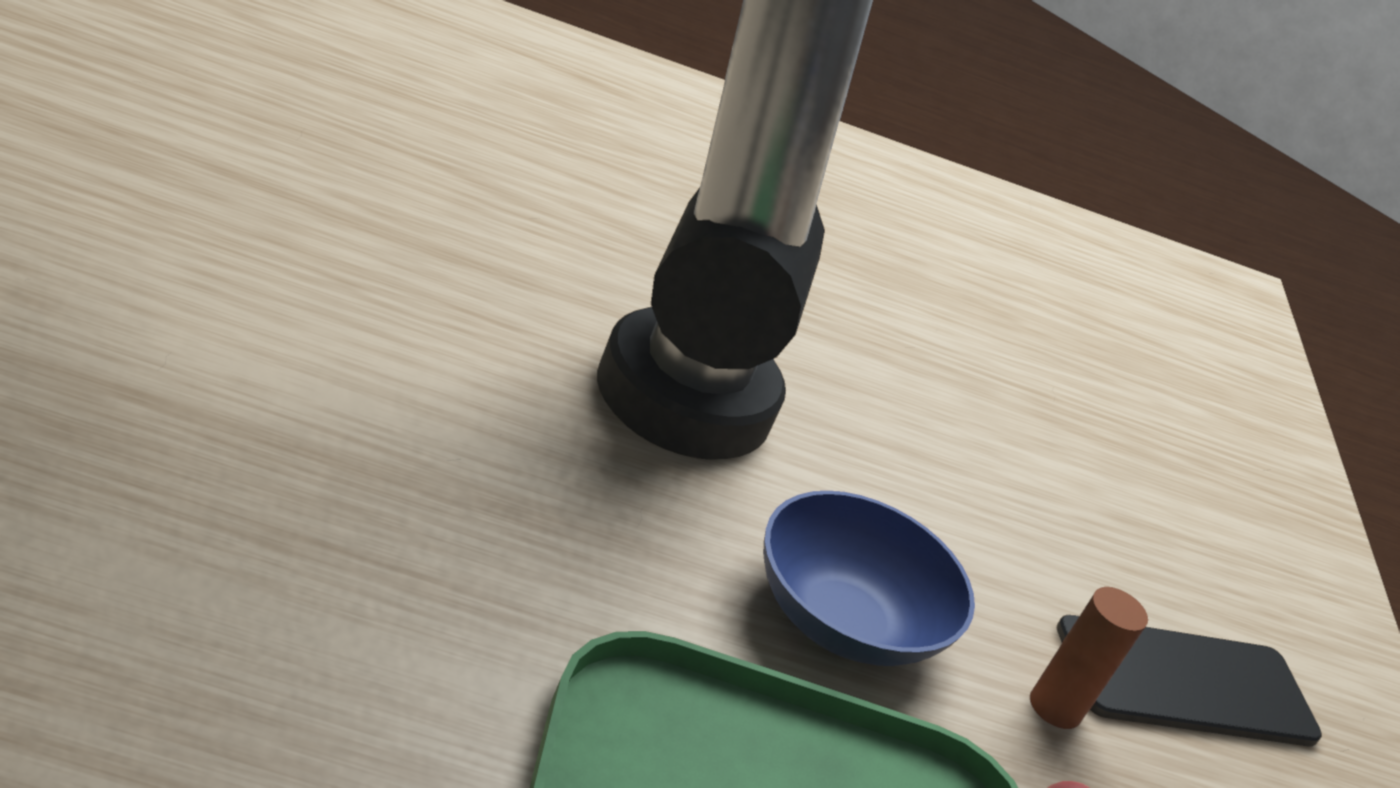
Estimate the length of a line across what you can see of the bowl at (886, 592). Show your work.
Physical size ≈ 12.4 cm
Edge pixels: (767, 525), (961, 635)
Size in pixels = √((961 − 767)² + (635 − 525)²) = 223 px
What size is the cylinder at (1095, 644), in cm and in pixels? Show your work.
Physical size ≈ 8.7 cm
Edge pixels: (1046, 720), (1129, 594)
Size in pixels = √((1129 − 1046)² + (720 − 594)²) = 151 px
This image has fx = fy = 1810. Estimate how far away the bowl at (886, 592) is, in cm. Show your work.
Distance = focal length × physical size / size in pixels = 1810 × 12.4 / 223 = 100.6 cm
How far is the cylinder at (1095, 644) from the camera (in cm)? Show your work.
Distance = focal length × physical size / size in pixels = 1810 × 8.7 / 151 = 104.3 cm
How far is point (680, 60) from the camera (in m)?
3.34
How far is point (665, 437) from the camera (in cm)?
108.3
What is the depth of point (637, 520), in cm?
103.2
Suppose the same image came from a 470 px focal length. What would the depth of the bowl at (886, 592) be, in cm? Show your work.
Distance = focal length × physical size / size in pixels = 470 × 12.4 / 223 = 26.1 cm
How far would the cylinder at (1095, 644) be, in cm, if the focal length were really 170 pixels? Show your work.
Distance = focal length × physical size / size in pixels = 170 × 8.7 / 151 = 9.8 cm
